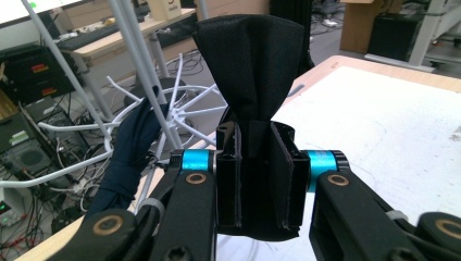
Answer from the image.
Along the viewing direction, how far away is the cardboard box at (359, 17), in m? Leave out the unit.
1.965
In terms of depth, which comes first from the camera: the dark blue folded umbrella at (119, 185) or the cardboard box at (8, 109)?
dark blue folded umbrella
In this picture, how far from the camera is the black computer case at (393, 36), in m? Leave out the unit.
1.821
